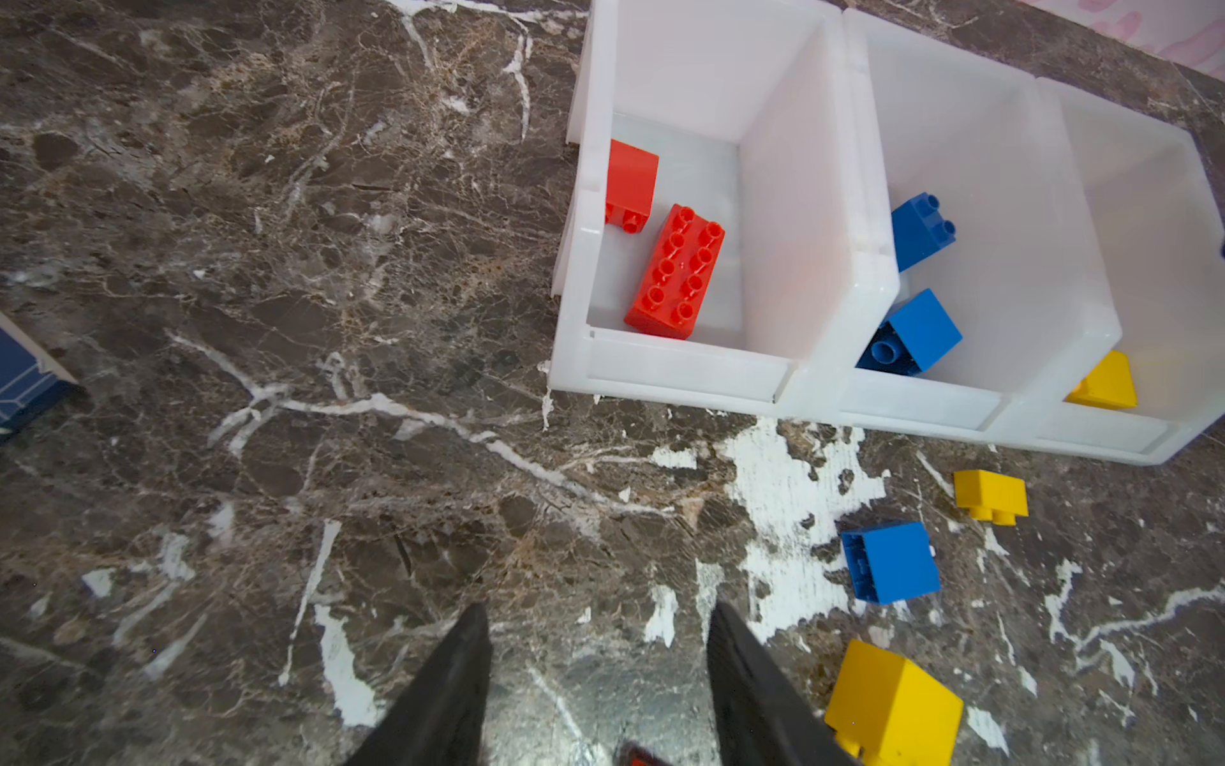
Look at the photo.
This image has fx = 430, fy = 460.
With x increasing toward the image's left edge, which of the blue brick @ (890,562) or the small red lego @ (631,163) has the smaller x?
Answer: the blue brick
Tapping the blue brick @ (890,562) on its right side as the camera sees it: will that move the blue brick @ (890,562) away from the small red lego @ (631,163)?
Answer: no
